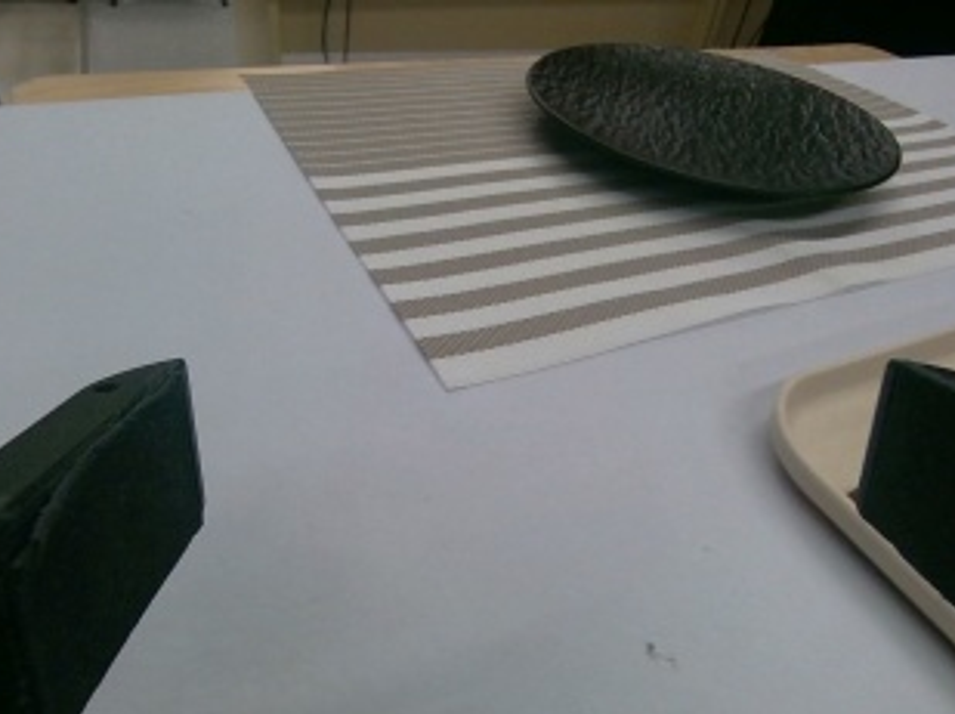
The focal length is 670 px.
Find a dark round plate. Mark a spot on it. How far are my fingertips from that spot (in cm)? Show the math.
Where the fingertips would meet: at (517, 383), depth ~ 11.2 cm
Dark round plate: at (700, 115), depth ~ 40.4 cm
Ahead = object depth - fingertip depth = 40.4 - 11.2 = 29.2 cm
Right of the fingertips ~ 13.7 cm
Down from the fingertips ~ -15.7 cm
Distance = sqrt(ahead**2 + right**2 + down**2) = sqrt(29.2**2 + 13.7**2 + (-15.7)**2) = 35.9 cm
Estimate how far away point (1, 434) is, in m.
0.187
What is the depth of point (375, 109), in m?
0.383
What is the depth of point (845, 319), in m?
0.275
